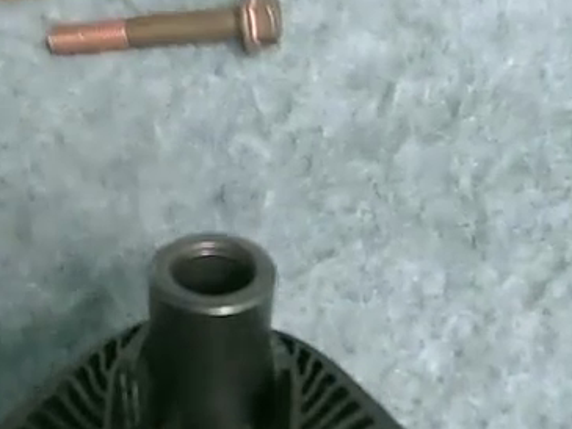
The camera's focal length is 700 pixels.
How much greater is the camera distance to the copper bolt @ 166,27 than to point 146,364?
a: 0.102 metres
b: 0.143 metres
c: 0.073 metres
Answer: a
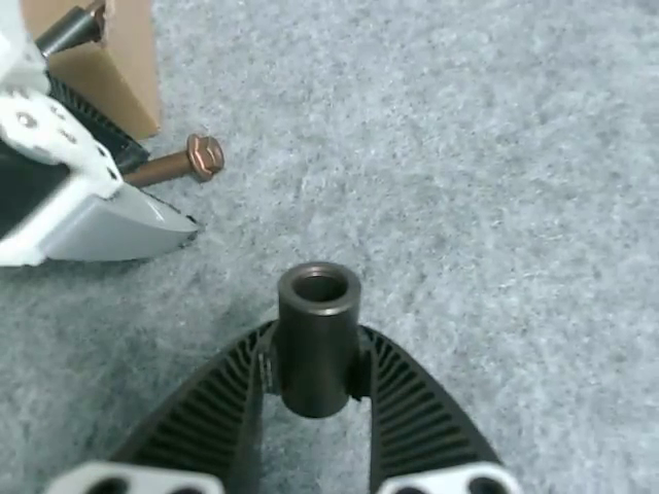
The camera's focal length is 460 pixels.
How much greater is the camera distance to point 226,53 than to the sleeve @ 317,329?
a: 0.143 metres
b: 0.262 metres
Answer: a
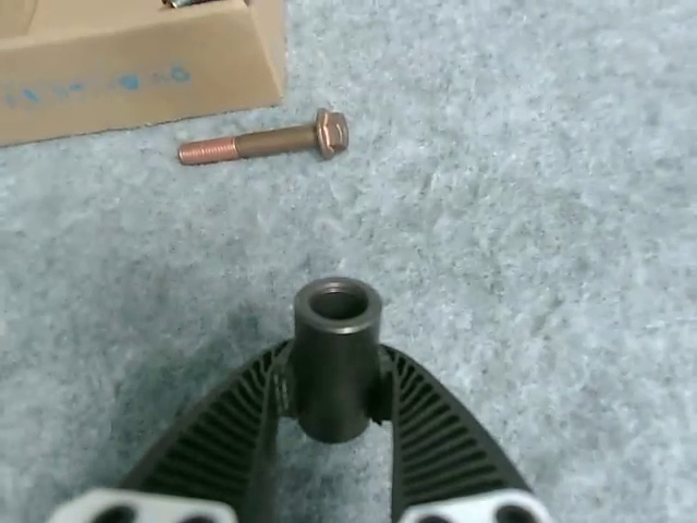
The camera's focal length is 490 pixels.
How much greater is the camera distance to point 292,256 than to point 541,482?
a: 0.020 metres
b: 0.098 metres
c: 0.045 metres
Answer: c
